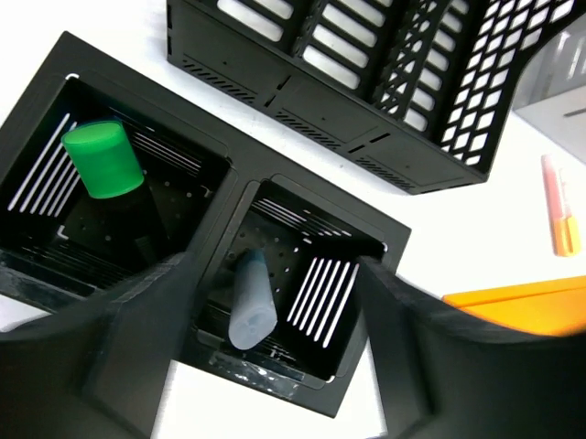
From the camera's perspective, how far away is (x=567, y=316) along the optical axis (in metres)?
0.40

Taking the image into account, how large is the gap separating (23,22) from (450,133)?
357mm

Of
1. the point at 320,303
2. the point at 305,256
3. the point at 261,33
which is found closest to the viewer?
the point at 320,303

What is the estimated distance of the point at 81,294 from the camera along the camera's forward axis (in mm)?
145

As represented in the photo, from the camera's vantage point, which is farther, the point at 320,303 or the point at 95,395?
the point at 320,303

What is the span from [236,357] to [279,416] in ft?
0.56

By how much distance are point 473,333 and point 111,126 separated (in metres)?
0.16

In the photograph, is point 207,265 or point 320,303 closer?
point 207,265

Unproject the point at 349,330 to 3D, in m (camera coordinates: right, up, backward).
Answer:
(0.033, -0.056, -0.185)

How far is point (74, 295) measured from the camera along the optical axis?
0.475ft

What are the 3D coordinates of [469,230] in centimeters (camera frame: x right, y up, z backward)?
(19.0, -0.8, -37.0)

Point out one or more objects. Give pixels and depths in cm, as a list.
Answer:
- organizer (315, 202): 17.9 cm

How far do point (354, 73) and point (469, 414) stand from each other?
32.5 cm

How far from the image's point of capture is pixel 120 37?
0.904 feet

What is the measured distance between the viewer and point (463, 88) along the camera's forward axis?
344 millimetres

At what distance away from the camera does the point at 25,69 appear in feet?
0.84

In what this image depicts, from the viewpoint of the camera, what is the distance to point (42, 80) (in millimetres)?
145

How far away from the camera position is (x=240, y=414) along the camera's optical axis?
29.1 centimetres
